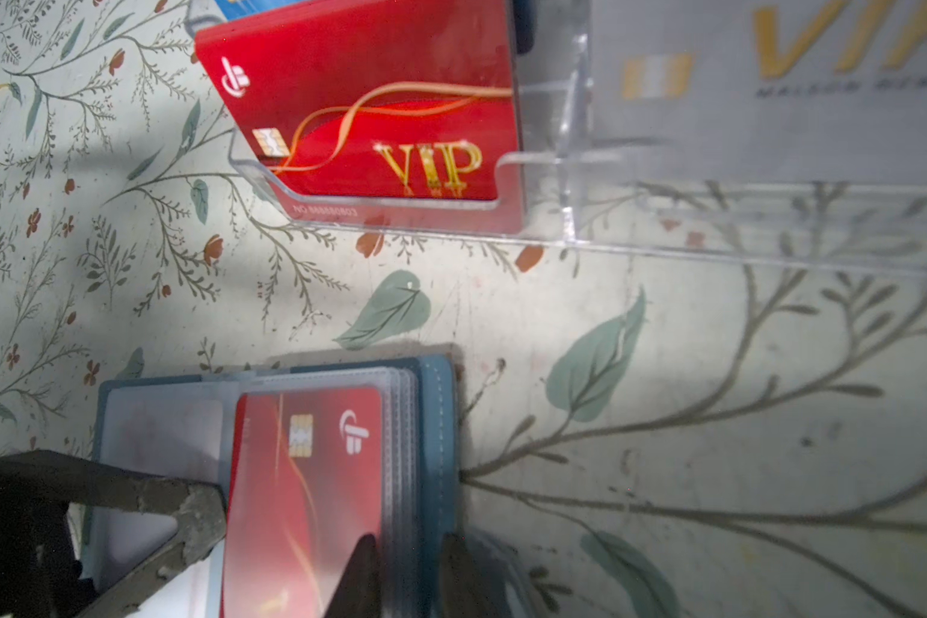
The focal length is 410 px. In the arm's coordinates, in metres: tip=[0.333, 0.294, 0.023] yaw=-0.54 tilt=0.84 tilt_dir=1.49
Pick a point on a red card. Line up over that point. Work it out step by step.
Red card: at (306, 506)
Going straight down, the gripper lands at: (408, 559)
Error right in the image ≈ -0.029 m
Error up in the image ≈ 0.009 m
Image right, in the arm's axes = (cos(yaw), sin(yaw)) = (cos(-0.54), sin(-0.54)) = (0.858, -0.514)
Image up, in the arm's axes = (-sin(yaw), cos(yaw)) = (0.514, 0.858)
Move = error right × image right + error up × image up = -0.029 × (0.858, -0.514) + 0.009 × (0.514, 0.858) = (-0.020, 0.023) m
Goal = tip + move = (0.333, 0.294) + (-0.020, 0.023) = (0.313, 0.317) m
Length of the move = √((-0.020)² + 0.023²) = 0.030 m
Lined up to begin with (within 0.02 m)? 0.030 ≥ 0.02, so no
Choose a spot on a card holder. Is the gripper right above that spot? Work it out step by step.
Card holder: at (434, 425)
Going straight down, the gripper lands at: (408, 559)
Error right in the image ≈ 0.005 m
Error up in the image ≈ 0.029 m
Image right, in the arm's axes = (cos(yaw), sin(yaw)) = (cos(-0.54), sin(-0.54)) = (0.858, -0.514)
Image up, in the arm's axes = (-sin(yaw), cos(yaw)) = (0.514, 0.858)
Move = error right × image right + error up × image up = 0.005 × (0.858, -0.514) + 0.029 × (0.514, 0.858) = (0.019, 0.022) m
Goal = tip + move = (0.333, 0.294) + (0.019, 0.022) = (0.352, 0.316) m
Length of the move = √(0.019² + 0.022²) = 0.029 m
Lined up (within 0.02 m)? 0.029 ≥ 0.02, so no
